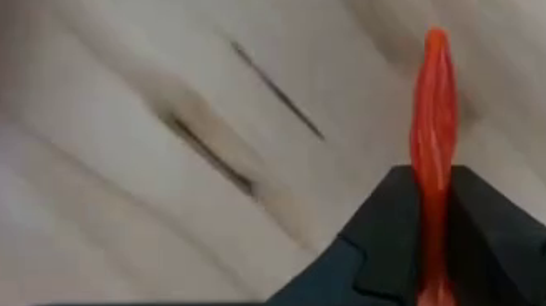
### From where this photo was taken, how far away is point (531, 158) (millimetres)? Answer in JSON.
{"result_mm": 112}

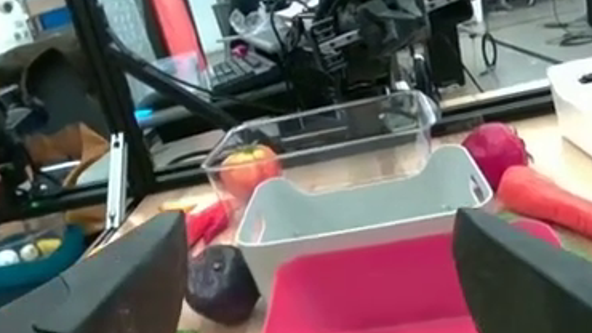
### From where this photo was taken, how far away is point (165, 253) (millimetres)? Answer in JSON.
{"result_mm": 89}

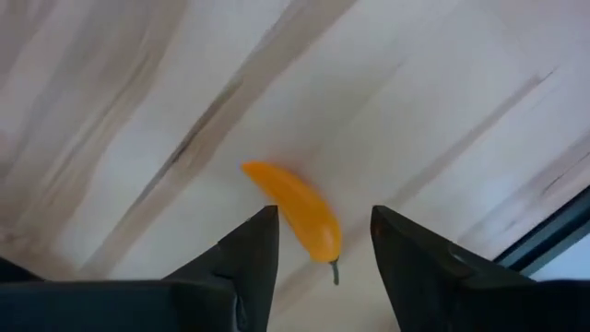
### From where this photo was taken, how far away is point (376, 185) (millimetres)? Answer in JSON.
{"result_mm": 128}

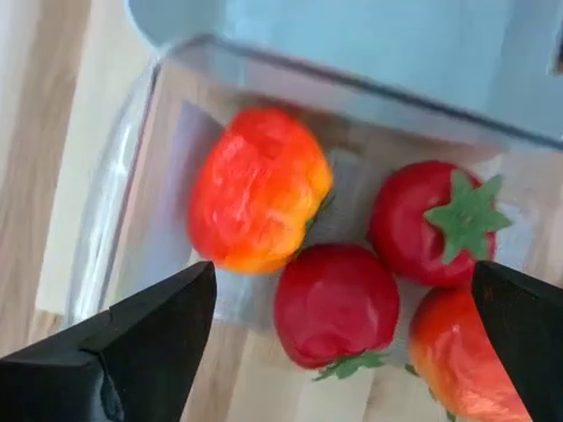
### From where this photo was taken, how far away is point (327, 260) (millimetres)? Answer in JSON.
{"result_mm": 182}

